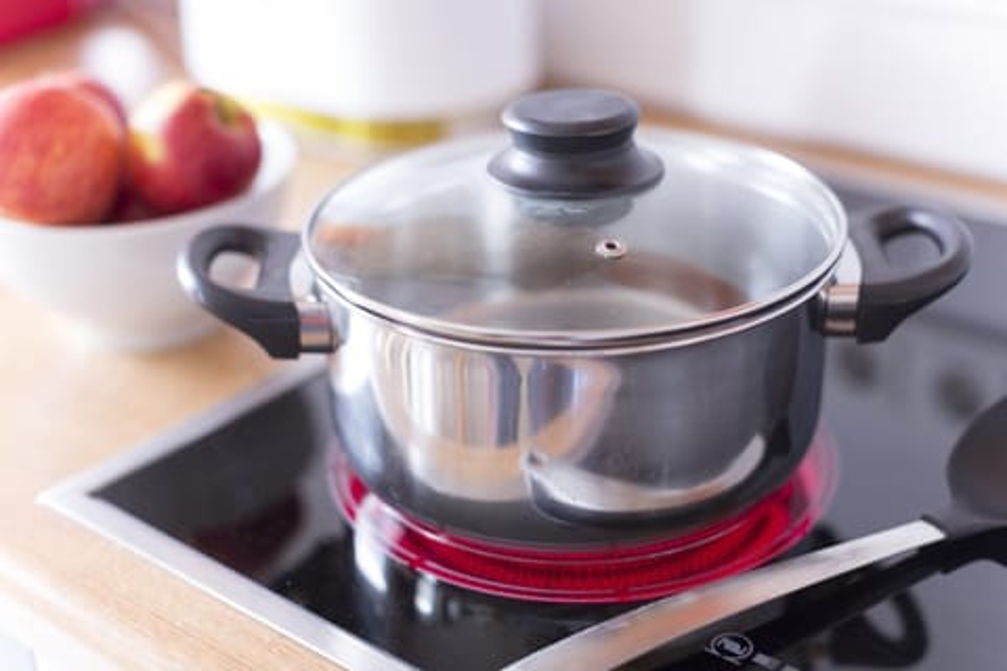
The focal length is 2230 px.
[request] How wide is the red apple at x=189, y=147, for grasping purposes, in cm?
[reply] ~6.0 cm
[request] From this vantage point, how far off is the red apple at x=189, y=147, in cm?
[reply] ~101.4 cm
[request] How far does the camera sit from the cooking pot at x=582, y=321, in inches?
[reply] ~32.5 in
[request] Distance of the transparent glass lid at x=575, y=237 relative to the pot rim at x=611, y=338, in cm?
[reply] ~8.8 cm
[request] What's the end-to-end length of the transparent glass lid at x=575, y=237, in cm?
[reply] ~21.2 cm
